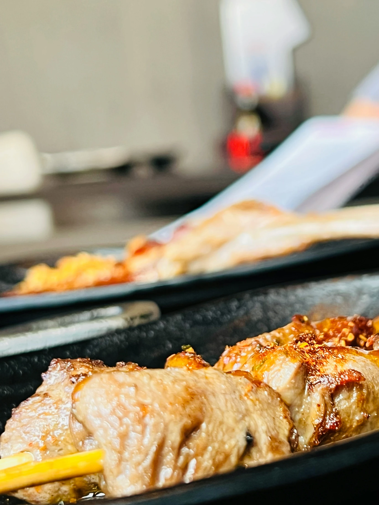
> Along the viewing direction, how far away is the meat on grill at (179,425)? In cm, please. No need to be exact. Don't use digits.
twenty-one centimetres
> If I'm looking through this camera, how far away is the orange shredded food at (73,274)? In cm, please. No need to be exact. Don't use digits.
thirty-five centimetres
> Straight-line distance, the orange shredded food at (73,274) to the meat on grill at (179,425)? In cm, please. No need to be exact. Don't use digits.
fifteen centimetres
